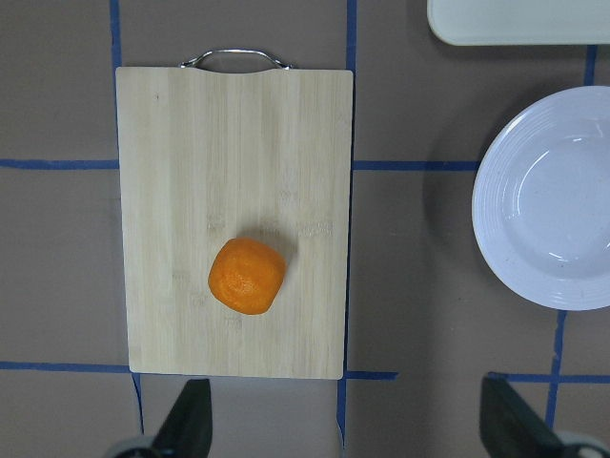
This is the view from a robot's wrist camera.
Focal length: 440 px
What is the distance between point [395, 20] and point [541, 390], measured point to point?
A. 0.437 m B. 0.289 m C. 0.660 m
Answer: A
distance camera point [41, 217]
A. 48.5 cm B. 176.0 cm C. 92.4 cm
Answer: A
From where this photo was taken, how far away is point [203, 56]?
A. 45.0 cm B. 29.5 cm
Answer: A
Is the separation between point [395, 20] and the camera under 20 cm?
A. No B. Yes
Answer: A
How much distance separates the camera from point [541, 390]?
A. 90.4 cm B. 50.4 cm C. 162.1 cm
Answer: B
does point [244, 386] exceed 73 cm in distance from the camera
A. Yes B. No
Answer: B
